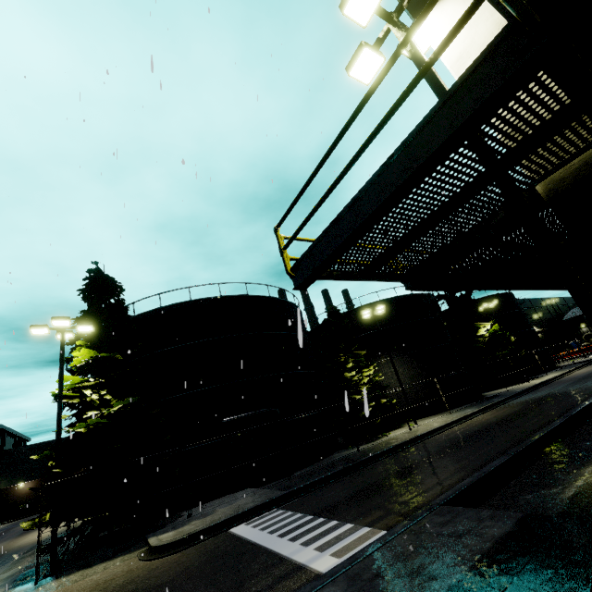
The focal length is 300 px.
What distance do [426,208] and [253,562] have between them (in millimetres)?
9125

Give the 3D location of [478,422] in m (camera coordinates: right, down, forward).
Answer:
(11.21, 7.74, 18.16)

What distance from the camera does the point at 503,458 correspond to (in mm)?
9047

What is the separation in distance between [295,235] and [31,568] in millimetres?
19078

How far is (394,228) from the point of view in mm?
4750

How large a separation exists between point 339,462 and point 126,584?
11.9 m

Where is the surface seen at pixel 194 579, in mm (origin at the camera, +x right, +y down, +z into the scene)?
(-2564, 7176, 7492)

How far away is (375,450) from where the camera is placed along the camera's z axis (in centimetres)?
1881

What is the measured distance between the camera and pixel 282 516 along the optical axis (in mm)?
10570

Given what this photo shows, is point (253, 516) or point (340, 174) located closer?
point (340, 174)

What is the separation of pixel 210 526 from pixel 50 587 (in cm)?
530

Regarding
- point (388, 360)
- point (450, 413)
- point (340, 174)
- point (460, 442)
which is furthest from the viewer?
point (388, 360)

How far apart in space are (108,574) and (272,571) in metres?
6.88

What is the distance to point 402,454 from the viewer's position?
49.6 feet

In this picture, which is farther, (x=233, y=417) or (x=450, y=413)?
(x=450, y=413)

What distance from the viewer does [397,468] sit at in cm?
1270

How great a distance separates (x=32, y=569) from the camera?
41.7 feet

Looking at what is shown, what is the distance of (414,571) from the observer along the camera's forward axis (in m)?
4.79

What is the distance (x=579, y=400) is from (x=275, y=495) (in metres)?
17.0

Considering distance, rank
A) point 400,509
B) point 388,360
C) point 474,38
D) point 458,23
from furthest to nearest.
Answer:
point 388,360
point 400,509
point 474,38
point 458,23

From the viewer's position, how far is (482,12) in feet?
16.8

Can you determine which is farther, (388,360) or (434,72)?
(388,360)

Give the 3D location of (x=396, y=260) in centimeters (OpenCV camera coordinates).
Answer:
(201, -71, 594)
